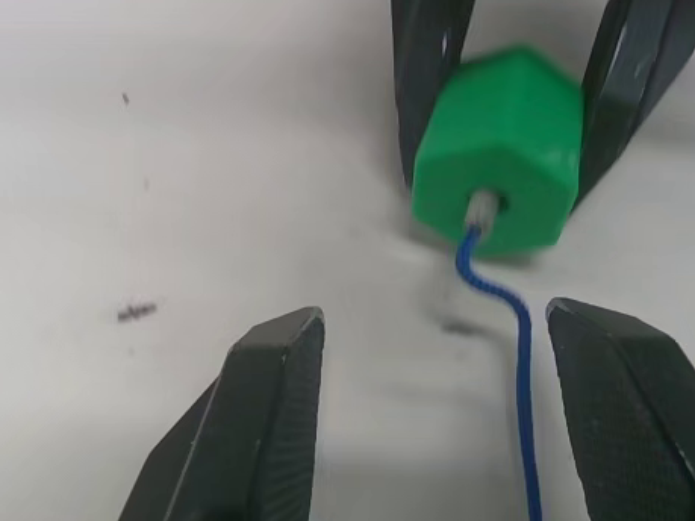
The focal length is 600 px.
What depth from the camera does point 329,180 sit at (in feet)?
0.44

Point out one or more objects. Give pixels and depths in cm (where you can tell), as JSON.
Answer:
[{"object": "blue lace", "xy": [523, 406]}, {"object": "green block", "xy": [494, 176], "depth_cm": 10.2}]

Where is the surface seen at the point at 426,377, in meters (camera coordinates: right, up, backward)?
(0.015, -0.022, -0.109)

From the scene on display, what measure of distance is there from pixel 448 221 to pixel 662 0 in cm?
5.6

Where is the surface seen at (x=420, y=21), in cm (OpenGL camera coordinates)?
(1.4, 4.6, -11.4)

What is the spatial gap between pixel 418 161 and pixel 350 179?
0.094 ft

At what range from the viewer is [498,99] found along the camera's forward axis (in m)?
0.10

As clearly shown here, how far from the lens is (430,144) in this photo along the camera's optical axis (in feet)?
0.35

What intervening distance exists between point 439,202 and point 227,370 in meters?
0.06

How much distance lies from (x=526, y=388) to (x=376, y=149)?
0.06m

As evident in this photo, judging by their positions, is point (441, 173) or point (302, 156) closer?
point (441, 173)

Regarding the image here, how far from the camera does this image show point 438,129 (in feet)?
0.35

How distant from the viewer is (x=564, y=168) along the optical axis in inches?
3.90

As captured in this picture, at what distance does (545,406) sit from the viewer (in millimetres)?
106

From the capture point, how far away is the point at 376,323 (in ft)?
0.38

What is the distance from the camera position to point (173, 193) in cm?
13.3

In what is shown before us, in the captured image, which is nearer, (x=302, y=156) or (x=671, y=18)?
(x=671, y=18)
